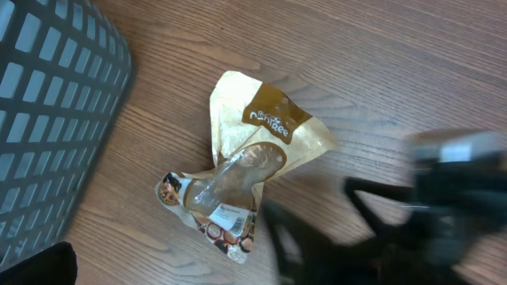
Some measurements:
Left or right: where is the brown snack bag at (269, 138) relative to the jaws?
right
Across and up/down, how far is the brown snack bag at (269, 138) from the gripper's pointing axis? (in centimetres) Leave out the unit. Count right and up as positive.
(5.1, -5.1)
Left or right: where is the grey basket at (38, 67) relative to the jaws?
left
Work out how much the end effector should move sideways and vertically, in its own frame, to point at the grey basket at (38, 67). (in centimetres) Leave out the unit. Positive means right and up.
(-15.3, 3.5)
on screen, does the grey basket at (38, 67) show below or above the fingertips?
above
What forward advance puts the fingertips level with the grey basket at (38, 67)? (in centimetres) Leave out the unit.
17.4
